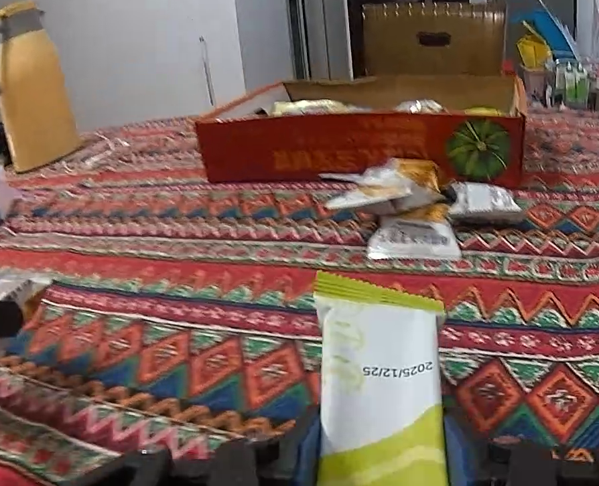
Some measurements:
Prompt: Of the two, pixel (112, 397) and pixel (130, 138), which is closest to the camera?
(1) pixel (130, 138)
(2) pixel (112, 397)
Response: (2) pixel (112, 397)

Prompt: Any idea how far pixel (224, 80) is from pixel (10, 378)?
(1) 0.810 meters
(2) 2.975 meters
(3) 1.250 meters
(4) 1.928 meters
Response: (2) 2.975 meters

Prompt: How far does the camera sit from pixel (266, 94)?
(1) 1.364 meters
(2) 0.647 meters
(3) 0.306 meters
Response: (2) 0.647 meters

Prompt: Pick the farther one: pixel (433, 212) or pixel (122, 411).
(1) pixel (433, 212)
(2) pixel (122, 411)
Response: (1) pixel (433, 212)

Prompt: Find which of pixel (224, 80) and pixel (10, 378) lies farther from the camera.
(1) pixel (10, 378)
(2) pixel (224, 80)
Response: (2) pixel (224, 80)

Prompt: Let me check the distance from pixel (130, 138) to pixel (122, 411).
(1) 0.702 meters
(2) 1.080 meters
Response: (1) 0.702 meters

